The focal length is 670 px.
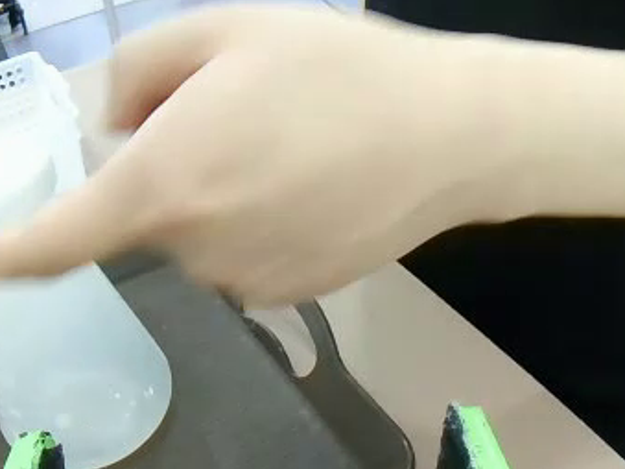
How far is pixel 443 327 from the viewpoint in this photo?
1.359 ft

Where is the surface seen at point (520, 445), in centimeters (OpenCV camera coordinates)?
(11.5, 11.2, 34.0)

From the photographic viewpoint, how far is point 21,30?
11.467ft

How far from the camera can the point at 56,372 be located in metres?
0.301

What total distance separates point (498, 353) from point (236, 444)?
0.166 metres

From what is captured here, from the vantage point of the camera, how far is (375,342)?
40.8 centimetres

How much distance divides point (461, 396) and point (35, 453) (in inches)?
11.57

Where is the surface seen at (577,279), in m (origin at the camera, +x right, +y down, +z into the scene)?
(0.172, 0.027, 0.410)

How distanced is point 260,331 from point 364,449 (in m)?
0.111

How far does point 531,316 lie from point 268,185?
0.318 m

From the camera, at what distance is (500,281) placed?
17.67 inches

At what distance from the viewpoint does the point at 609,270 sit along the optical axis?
398 millimetres

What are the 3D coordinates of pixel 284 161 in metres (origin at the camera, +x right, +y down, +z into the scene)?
(-0.007, -0.019, 0.177)

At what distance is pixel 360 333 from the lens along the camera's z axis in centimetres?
41.4

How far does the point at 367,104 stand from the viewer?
0.178 metres

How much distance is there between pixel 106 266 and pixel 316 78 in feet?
1.080

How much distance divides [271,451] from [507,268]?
0.203m

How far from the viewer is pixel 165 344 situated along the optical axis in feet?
1.359
